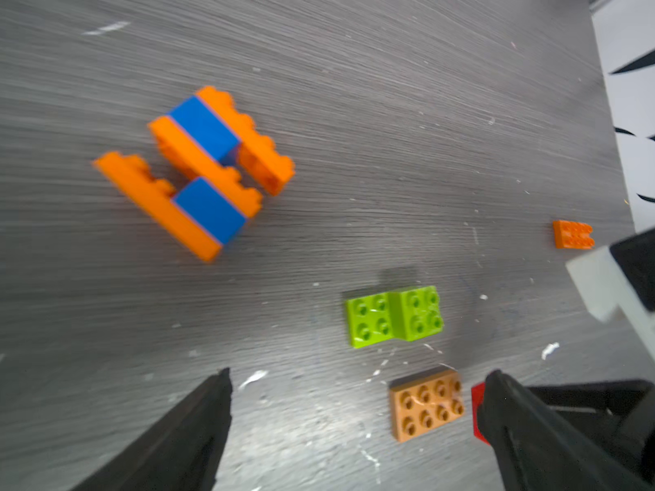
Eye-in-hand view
<question>Is the lime green lego brick located at 416,316 small enough across to fit a 8 cm opening? (Y/N)</question>
<answer>Y</answer>
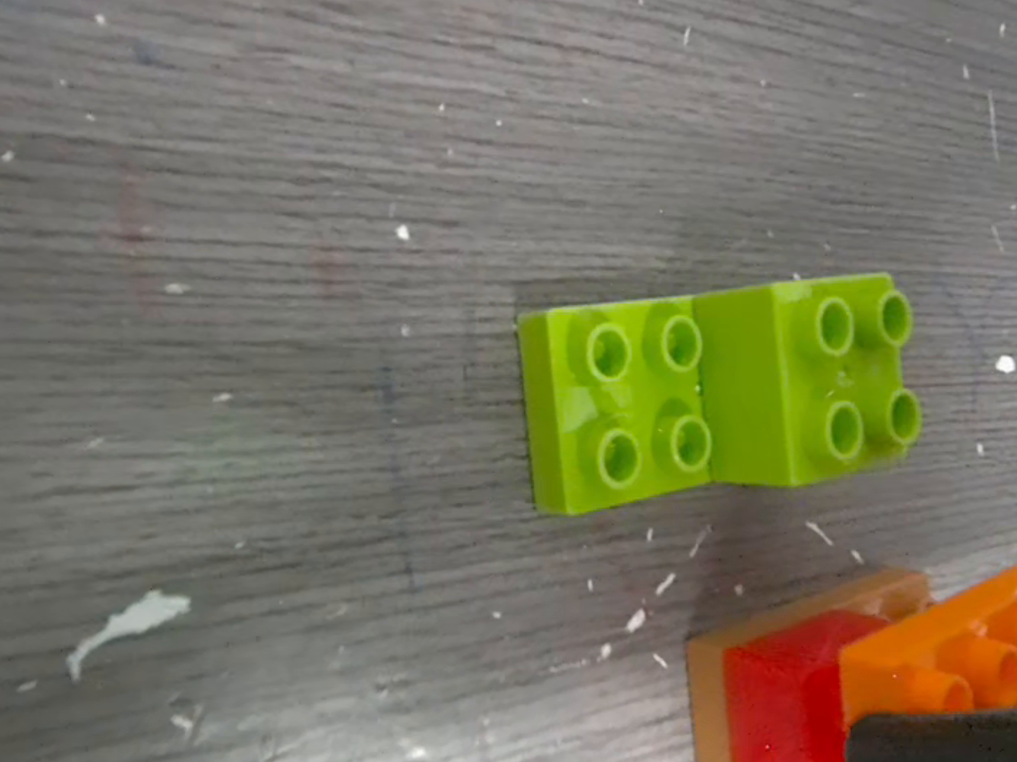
<question>Is the lime green brick located at 810,407 small enough across to fit a 2 cm opening? (Y/N)</question>
<answer>N</answer>
